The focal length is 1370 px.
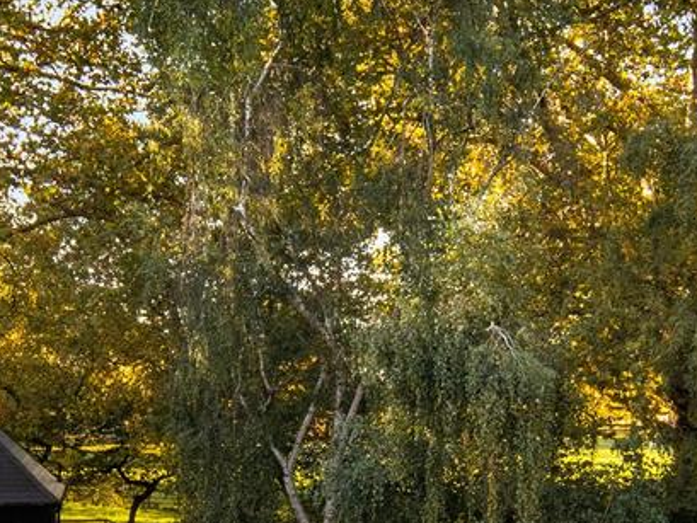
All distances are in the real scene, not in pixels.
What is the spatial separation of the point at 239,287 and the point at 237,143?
2.67m

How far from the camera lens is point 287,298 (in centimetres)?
2658

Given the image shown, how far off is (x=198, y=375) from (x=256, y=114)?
5.06 m

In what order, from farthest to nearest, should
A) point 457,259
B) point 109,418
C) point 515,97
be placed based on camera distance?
point 109,418 > point 515,97 > point 457,259

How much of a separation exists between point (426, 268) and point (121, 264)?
1225cm

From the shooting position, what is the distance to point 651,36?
3226cm

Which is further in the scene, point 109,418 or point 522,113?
point 109,418

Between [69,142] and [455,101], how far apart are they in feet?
34.2

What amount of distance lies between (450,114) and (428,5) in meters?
2.34

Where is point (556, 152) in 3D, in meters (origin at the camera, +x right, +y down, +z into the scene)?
(3.72, -1.96, 25.76)

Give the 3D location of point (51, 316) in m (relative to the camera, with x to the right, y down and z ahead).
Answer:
(-8.13, 1.48, 36.99)

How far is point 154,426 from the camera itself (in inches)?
1691

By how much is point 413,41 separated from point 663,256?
746 centimetres

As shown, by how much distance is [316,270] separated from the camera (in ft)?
86.2

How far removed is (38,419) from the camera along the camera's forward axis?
4736 cm

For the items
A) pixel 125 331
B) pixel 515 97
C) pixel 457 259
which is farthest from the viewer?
pixel 125 331

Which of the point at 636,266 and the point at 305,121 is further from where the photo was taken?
the point at 305,121

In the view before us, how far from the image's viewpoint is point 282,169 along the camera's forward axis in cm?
2576

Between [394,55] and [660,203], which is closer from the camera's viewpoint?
[660,203]

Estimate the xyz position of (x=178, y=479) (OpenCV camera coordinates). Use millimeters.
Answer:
(-3527, 4537, 28147)

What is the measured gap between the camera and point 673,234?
21.3m

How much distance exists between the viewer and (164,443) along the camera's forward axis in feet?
124

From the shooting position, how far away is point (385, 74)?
89.4ft
